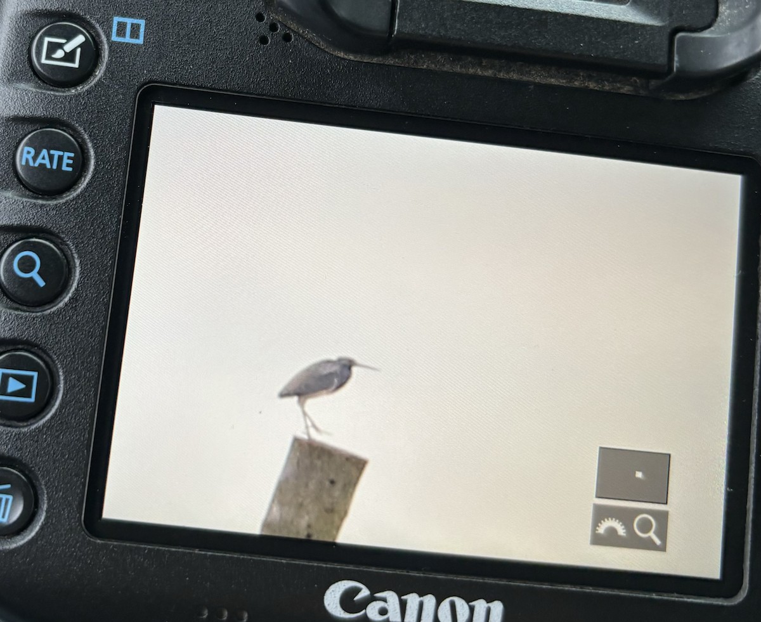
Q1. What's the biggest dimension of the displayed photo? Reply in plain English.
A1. Based on the photo, the length of the displayed photo is estimated at 6.7 cm.

